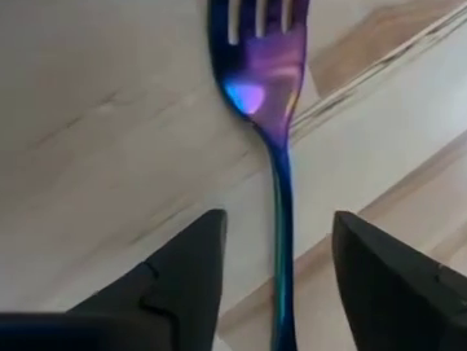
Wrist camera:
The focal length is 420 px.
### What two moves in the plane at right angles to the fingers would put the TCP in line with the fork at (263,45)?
6 millimeters left, 47 millimeters up

